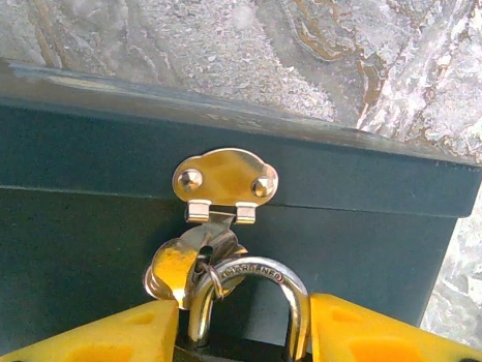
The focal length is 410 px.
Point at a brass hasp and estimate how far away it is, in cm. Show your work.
Pixel: (226, 178)
Edges: (178, 300), (238, 148)
Apparent size = sqrt((238 - 178)^2 + (300 - 148)^2) = 163 px
True size: about 3.4 cm
Depth = focal length * true size / apparent size = 410 * 3.4 / 163 = 8.6 cm
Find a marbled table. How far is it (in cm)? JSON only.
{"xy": [310, 11], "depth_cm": 22.2}
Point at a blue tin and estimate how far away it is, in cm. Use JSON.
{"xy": [31, 229], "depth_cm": 8.3}
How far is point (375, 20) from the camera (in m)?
0.239
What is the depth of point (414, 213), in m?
0.109
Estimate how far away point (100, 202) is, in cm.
8.5
